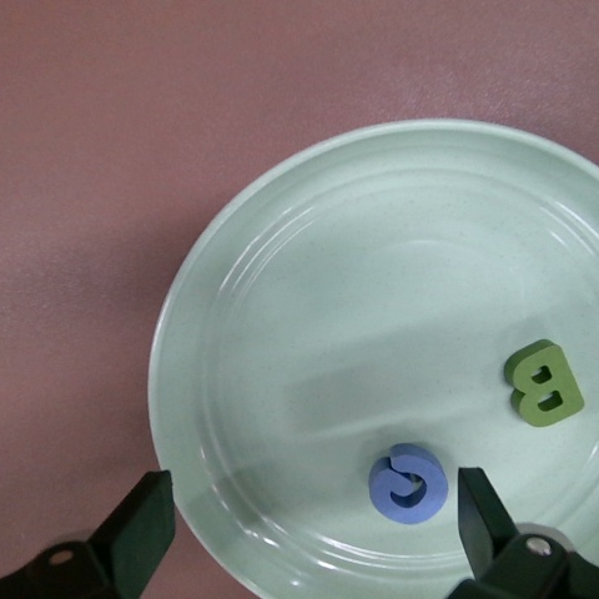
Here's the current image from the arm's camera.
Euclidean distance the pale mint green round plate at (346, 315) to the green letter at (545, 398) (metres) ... 0.09
